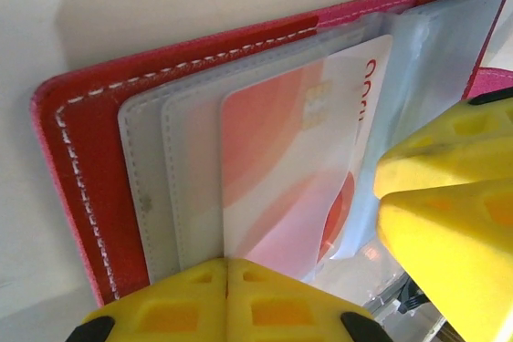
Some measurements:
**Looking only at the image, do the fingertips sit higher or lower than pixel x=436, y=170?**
lower

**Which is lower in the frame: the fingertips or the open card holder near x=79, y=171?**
the fingertips

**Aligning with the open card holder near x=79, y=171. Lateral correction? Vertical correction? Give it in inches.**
left: 0.9 inches, up: 1.7 inches

